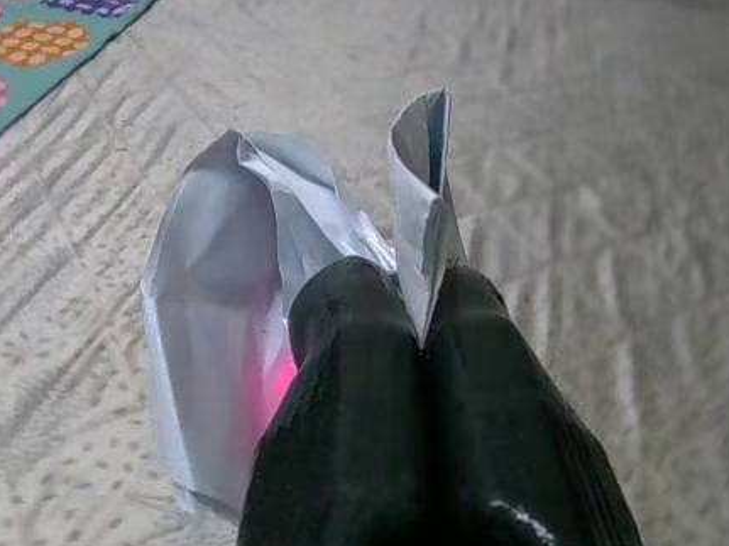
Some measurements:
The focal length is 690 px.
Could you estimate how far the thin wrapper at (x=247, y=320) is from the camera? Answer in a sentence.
The thin wrapper at (x=247, y=320) appears at a camera distance of 0.129 m.
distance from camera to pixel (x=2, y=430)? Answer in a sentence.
Pixel (x=2, y=430) appears at a camera distance of 0.456 m.
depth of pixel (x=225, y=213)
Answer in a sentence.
From where the picture was taken, pixel (x=225, y=213) is about 0.129 m away.
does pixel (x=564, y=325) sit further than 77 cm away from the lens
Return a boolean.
False
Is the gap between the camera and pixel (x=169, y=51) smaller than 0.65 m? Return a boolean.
False
